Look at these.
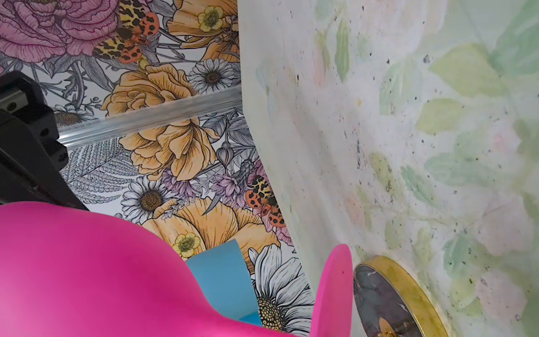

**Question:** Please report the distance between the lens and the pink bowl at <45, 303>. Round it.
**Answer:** about 12 centimeters

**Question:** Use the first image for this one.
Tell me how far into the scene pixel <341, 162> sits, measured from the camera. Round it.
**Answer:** about 36 centimeters

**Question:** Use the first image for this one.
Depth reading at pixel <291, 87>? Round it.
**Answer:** about 46 centimeters

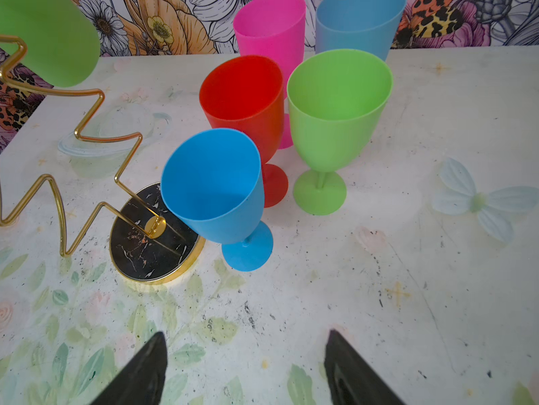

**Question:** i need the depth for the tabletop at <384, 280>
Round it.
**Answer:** about 29 centimeters

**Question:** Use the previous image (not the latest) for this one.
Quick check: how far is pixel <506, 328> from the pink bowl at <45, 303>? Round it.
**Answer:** about 25 centimeters

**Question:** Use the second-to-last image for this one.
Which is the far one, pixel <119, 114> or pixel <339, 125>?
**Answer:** pixel <119, 114>

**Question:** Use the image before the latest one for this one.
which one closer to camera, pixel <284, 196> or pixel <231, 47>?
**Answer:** pixel <284, 196>

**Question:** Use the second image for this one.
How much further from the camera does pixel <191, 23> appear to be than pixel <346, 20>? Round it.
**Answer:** about 24 centimeters

